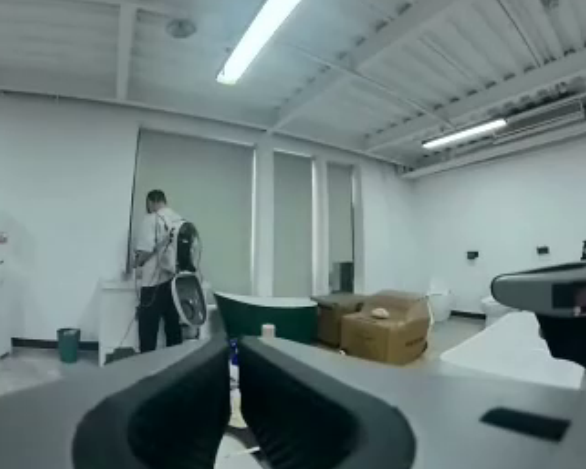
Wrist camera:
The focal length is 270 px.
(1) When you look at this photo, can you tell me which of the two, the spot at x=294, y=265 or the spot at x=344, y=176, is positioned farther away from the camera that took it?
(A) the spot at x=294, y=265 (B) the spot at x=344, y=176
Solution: B
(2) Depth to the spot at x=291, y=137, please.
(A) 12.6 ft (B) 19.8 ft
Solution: A
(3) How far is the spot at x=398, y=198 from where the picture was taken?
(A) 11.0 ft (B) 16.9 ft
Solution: B
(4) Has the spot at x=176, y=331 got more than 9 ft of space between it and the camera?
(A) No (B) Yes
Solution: A
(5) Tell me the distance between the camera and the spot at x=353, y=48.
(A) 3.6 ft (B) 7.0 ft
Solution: B
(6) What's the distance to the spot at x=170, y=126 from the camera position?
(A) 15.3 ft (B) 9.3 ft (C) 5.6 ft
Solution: B
